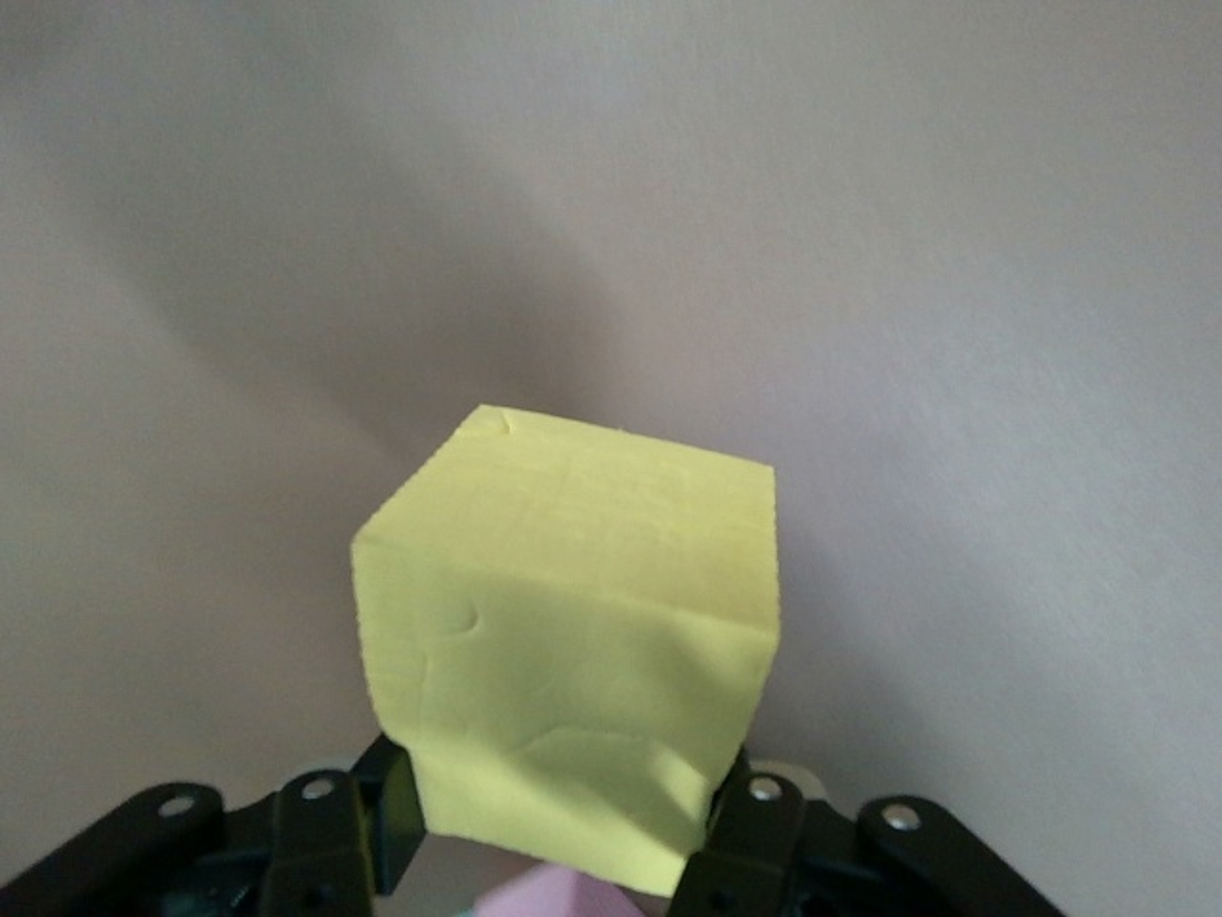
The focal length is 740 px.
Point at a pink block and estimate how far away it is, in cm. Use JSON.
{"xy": [554, 889], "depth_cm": 30.1}
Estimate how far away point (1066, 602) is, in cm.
26.2
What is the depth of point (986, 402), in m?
0.242
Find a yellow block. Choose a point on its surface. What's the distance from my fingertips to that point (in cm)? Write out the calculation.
Where the fingertips would meet: pixel (570, 746), depth: about 16.4 cm
Yellow block: pixel (569, 610), depth: about 10.4 cm
Forward = object depth - fingertip depth = 10.4 - 16.4 = -6.0 cm
Right of the fingertips: about 0.4 cm
Down from the fingertips: about -4.2 cm
Straight-line distance = sqrt(forward^2 + right^2 + down^2) = sqrt((-6.0)^2 + 0.4^2 + (-4.2)^2) = 7.3 cm
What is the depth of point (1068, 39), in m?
0.207
